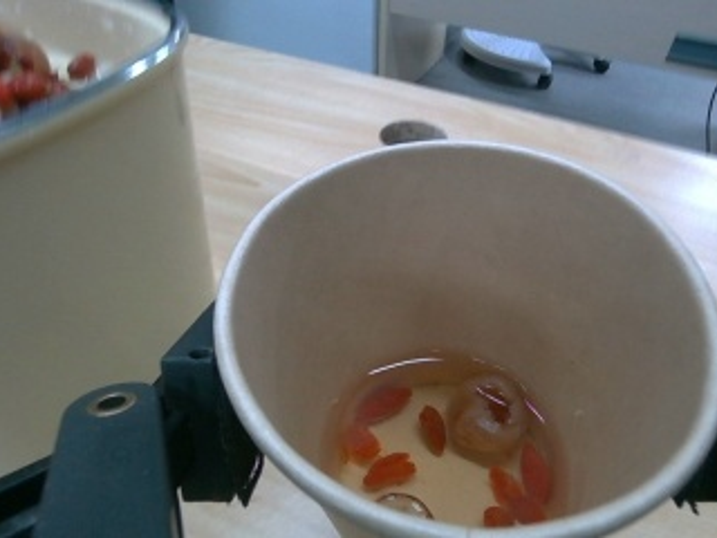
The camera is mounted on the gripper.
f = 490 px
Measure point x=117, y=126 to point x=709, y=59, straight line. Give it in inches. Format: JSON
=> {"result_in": 56.6}
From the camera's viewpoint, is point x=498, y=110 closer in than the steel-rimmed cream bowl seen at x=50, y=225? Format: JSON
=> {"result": false}
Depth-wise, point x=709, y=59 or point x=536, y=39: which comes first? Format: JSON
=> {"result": "point x=709, y=59"}
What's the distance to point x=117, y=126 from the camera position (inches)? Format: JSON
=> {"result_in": 4.6}
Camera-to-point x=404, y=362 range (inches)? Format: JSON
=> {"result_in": 5.6}
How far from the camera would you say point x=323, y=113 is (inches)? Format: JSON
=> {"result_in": 15.0}
